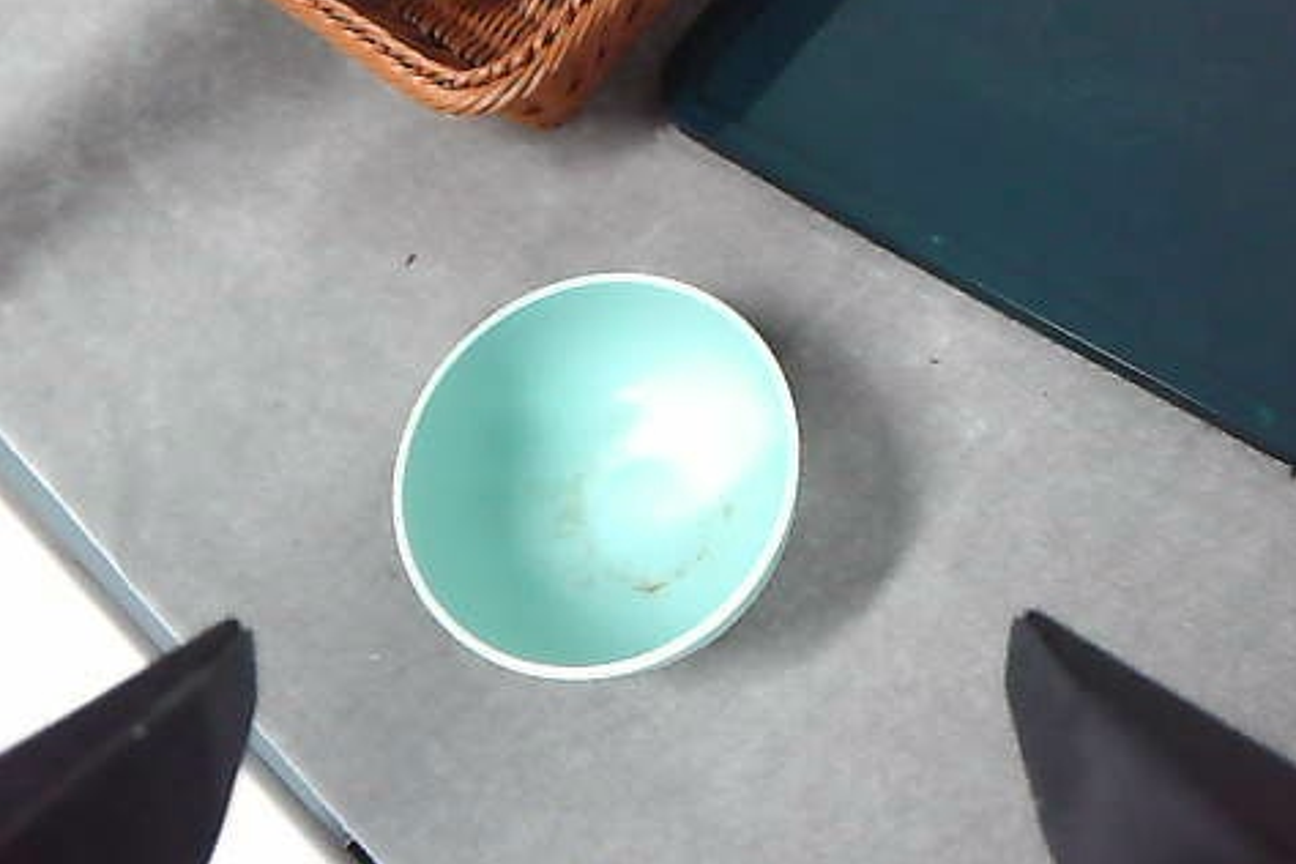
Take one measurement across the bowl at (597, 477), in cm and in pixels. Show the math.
True span ≈ 11.9 cm
Opposite edges: (596, 274), (596, 679)
Span in the image = 679 - 274 = 405 px
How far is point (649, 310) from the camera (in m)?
0.38
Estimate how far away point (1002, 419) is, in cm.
37.3
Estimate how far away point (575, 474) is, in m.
0.41
